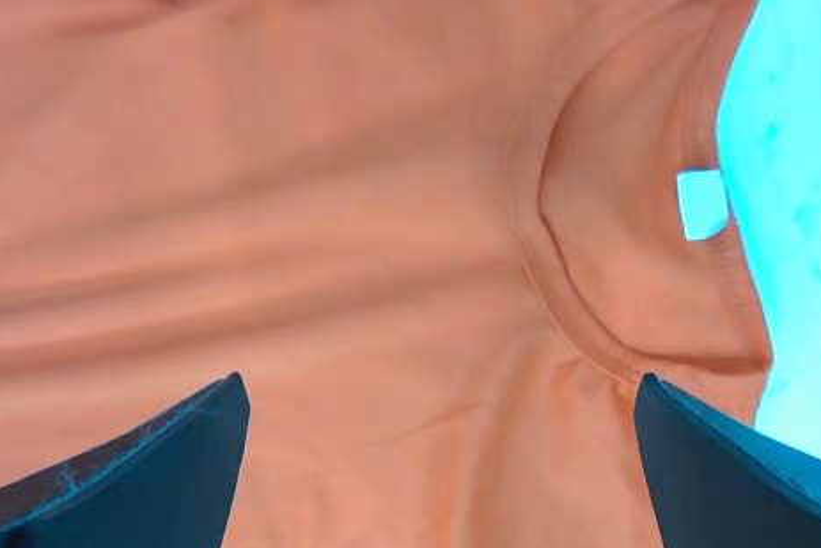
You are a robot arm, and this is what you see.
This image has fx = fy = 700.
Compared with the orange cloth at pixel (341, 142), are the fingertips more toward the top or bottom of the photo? Bottom
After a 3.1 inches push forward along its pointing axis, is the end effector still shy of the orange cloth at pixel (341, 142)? Yes
